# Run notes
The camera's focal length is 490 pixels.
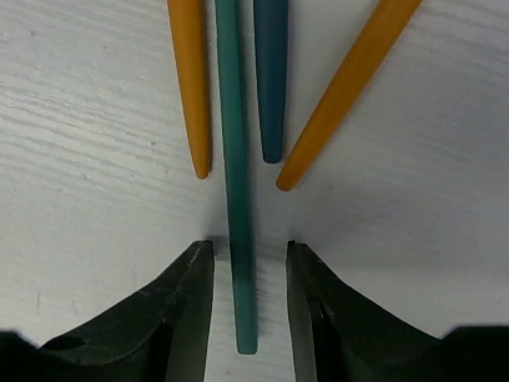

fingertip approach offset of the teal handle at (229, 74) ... 0.02 m.
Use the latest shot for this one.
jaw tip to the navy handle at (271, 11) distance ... 0.07 m.
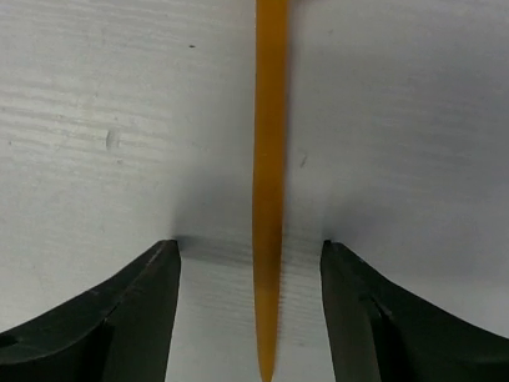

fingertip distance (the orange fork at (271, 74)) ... 0.06 m.
